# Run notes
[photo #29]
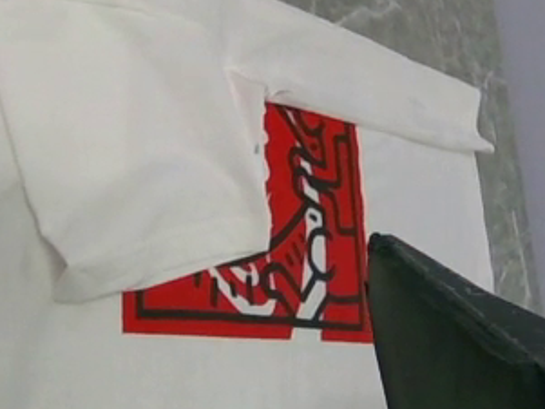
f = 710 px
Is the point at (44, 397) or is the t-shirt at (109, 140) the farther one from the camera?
t-shirt at (109, 140)
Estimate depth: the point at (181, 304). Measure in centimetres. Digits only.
46.7
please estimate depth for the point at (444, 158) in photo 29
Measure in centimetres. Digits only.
76.9
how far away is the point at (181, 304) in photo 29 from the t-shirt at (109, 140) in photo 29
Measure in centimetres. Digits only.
11.8
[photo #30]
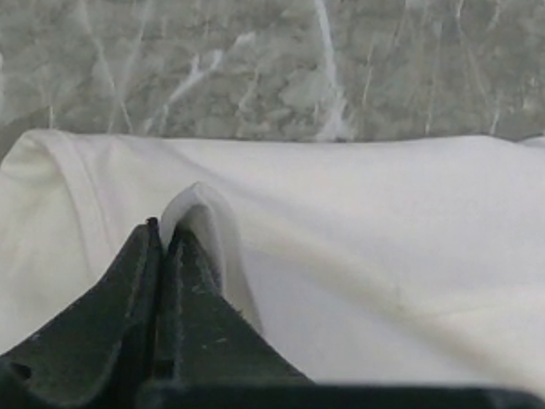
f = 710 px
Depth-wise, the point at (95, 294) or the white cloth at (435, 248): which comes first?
point at (95, 294)
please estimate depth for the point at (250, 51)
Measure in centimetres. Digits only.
26.0
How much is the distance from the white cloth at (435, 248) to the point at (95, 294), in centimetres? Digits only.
17.6
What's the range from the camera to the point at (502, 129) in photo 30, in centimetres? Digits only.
29.8
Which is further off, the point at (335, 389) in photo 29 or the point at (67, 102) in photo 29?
point at (335, 389) in photo 29
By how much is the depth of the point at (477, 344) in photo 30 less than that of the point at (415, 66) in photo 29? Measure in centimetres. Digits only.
49.8
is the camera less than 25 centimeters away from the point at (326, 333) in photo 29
no
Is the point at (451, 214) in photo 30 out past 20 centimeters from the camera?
yes
